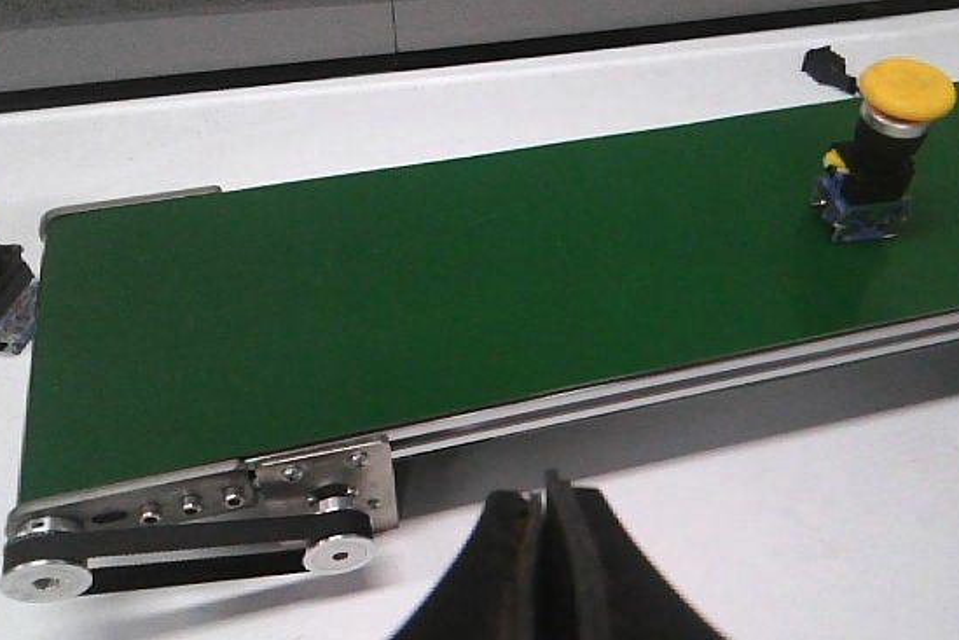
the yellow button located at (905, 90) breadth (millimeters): 37
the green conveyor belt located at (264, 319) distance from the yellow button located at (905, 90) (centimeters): 28.1
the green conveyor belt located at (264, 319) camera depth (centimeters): 36.0
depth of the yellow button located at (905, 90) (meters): 0.356
